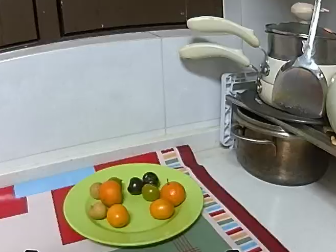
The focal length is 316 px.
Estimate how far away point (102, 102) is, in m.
0.578
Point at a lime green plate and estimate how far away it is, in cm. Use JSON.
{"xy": [179, 222], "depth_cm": 44.7}
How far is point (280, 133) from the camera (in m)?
0.479
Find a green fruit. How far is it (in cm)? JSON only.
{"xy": [150, 193], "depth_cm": 50.9}
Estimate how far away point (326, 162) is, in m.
0.517
